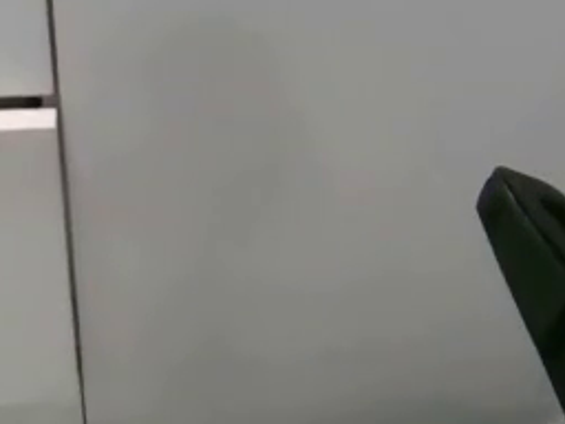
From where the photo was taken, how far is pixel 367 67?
0.348m

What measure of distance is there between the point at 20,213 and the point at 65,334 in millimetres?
93

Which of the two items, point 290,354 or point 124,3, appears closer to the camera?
point 124,3

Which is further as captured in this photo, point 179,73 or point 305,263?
point 305,263

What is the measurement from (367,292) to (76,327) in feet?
0.577

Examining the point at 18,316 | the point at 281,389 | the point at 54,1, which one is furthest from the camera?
the point at 281,389

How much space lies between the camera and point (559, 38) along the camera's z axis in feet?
1.191

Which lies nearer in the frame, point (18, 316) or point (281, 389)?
point (18, 316)

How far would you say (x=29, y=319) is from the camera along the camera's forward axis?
382 mm

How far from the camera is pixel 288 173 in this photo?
0.378 meters

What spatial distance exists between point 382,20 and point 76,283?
210mm

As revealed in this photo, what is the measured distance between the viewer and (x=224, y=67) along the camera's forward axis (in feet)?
1.086

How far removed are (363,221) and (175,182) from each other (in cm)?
10.9

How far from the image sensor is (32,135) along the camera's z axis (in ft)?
1.026

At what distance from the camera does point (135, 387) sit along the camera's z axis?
0.462 meters

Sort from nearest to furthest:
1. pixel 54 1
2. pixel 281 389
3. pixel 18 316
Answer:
pixel 54 1 → pixel 18 316 → pixel 281 389

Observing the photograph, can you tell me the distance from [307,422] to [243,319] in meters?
0.130

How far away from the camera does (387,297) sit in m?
0.456

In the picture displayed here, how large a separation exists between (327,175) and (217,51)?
0.094 metres

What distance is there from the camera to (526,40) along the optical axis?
1.179 ft

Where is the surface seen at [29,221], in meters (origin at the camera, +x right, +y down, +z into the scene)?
(-0.123, 0.005, 0.342)

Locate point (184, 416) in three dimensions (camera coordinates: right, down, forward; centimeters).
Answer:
(-6.7, 14.1, 49.1)

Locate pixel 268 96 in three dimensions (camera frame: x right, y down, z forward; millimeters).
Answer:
(-8, -54, 346)
